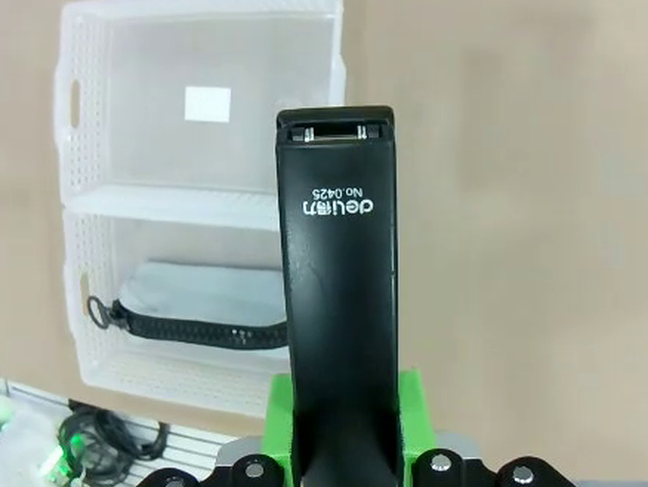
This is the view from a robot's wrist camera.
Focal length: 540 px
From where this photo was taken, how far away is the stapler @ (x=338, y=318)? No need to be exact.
13 cm.
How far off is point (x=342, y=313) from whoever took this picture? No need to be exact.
13 cm.
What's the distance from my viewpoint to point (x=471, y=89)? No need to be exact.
50 cm.
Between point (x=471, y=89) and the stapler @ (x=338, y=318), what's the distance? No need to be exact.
43 cm.
